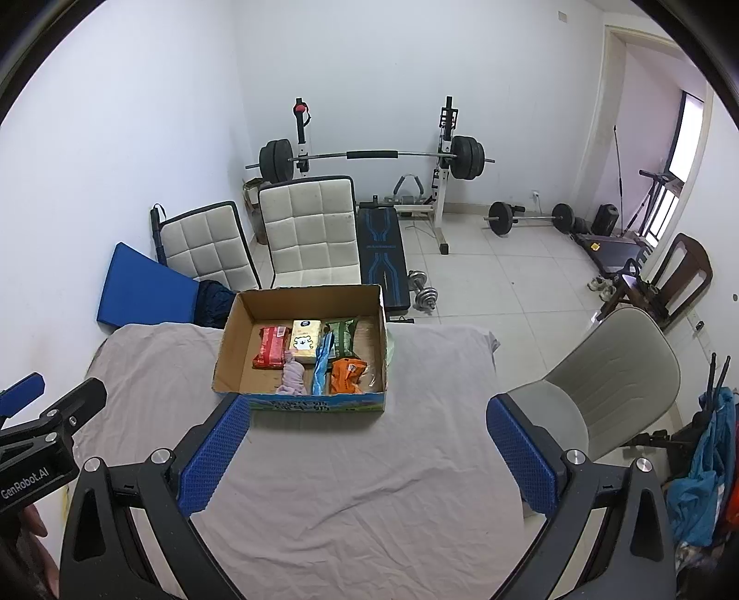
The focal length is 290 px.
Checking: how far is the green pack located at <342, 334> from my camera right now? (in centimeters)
Approx. 58.9 centimeters.
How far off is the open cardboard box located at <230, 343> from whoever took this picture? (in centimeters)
Approx. 55.0 centimeters.
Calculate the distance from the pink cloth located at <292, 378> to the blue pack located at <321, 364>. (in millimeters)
Approx. 65 millimeters.
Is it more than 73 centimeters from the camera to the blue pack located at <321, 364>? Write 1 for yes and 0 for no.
0
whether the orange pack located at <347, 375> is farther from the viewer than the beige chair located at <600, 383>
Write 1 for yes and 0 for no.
0
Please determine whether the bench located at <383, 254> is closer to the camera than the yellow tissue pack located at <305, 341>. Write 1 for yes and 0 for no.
0
